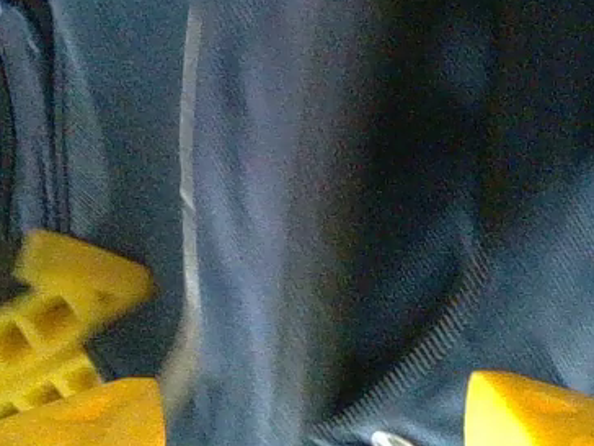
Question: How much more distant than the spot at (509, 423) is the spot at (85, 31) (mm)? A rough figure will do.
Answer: It's 89 mm farther away.

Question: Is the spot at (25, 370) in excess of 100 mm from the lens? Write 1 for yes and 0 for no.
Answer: 1

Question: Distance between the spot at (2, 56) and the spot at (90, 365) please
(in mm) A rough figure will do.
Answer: Estimated: 112 mm.

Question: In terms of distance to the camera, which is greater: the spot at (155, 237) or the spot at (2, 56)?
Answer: The spot at (2, 56) is further away.

